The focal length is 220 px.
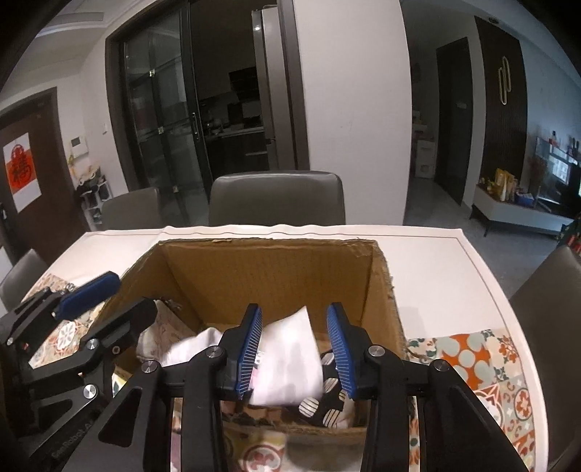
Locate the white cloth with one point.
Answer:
(287, 363)

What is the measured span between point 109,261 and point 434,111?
3.721 metres

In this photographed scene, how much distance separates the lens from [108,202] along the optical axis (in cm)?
64.3

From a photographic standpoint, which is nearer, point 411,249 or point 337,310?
point 337,310

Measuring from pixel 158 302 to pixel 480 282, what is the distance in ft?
1.625

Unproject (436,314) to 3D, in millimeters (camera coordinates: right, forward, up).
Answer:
(210, 273, -94)

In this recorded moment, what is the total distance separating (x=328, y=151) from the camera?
45.00 inches

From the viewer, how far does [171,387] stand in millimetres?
61

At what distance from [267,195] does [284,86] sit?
3.118 ft

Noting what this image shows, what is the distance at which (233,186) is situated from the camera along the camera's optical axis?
0.560 metres

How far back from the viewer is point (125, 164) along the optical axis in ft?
4.549

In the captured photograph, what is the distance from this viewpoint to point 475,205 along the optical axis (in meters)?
1.674

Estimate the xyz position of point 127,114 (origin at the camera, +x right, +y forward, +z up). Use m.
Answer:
(-1.358, 1.189, 1.105)

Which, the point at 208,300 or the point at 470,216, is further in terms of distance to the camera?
the point at 470,216

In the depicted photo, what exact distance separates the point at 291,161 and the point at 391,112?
679 mm

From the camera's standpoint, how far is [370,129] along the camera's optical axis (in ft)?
3.342

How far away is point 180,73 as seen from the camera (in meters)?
1.016

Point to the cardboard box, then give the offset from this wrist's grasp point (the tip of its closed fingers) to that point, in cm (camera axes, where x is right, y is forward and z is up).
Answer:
(276, 276), offset (-1.8, 8.4, 1.1)

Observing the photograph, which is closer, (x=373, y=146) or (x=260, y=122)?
(x=373, y=146)
